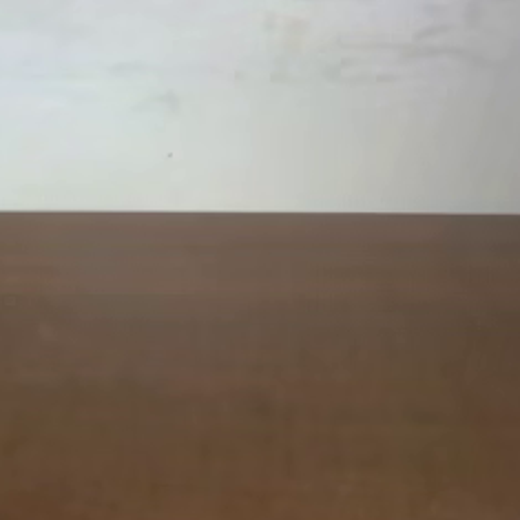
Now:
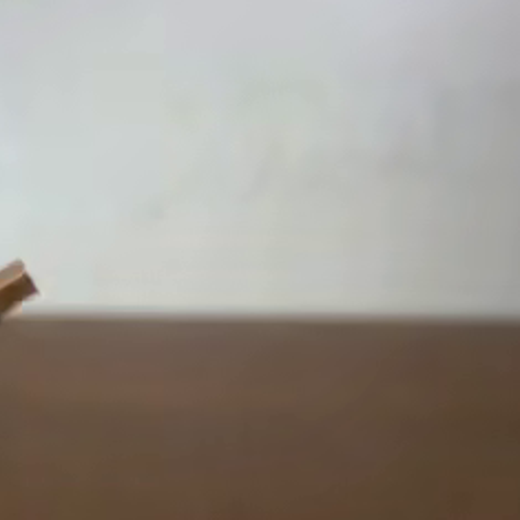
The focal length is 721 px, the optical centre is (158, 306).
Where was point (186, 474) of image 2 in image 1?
[206, 369]
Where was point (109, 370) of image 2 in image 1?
[126, 270]
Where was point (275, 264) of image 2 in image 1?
[296, 162]
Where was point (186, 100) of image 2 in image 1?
out of view
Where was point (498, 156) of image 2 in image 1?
out of view
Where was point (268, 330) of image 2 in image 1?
[289, 230]
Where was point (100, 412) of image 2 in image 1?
[117, 310]
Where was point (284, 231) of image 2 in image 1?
[306, 126]
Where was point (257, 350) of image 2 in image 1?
[277, 250]
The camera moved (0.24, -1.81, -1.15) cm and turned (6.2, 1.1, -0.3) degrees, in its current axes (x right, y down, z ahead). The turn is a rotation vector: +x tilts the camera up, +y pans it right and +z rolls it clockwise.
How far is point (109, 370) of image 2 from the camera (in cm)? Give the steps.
Same point in image 1: (126, 270)
Lens distortion: small
Corrected for the turn = (126, 270) rotated by (-6.2, -1.1, 0.3) degrees = (112, 348)
Disparity in y = 348 - 370 = -22 px
Pixels from centre = 348 - 306 = 42 px
Depth = (focal length * move down - pixels from centre * move ahead) / disparity = (721 * (-1.81) - 42 * (-1.15)) / (-22) = (-1305.01 - (-48.3)) / (-22) = -1256.71 / (-22) = 57.1 cm
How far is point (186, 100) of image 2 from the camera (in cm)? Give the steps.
Same point in image 1: out of view, so can't triangulate
Depth by eye ~ 57.4 cm
